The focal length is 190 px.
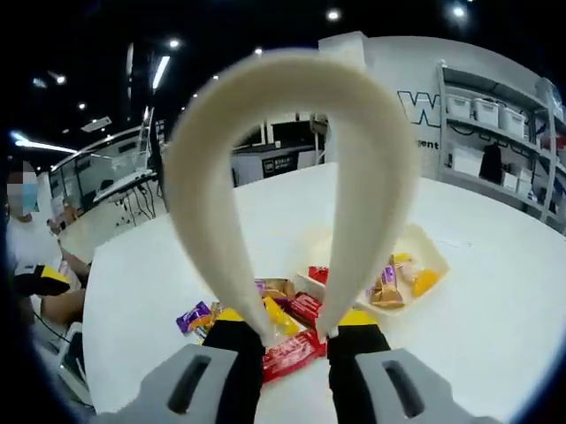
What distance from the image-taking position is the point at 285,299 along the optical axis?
187 millimetres

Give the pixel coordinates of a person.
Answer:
[26, 247]

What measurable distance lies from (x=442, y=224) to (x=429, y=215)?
2.04 inches

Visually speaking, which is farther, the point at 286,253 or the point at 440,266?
the point at 286,253

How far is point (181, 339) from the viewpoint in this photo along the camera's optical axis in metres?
0.144

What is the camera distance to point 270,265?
263 millimetres

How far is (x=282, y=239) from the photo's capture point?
0.324 m

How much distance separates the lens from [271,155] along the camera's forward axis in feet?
7.153

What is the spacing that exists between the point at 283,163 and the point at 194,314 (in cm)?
231.0

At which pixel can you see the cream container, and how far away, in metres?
[435,258], 0.198 metres

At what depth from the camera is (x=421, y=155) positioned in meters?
1.948

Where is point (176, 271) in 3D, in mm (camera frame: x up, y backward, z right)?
(-83, -246, -184)

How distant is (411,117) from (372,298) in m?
2.662

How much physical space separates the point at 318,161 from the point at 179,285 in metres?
2.867

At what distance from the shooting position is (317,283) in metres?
0.179

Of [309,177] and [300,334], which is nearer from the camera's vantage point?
[300,334]

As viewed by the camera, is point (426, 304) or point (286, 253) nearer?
point (426, 304)

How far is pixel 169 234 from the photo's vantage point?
1.163 feet

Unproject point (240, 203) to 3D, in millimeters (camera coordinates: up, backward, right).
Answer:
(43, -493, -141)
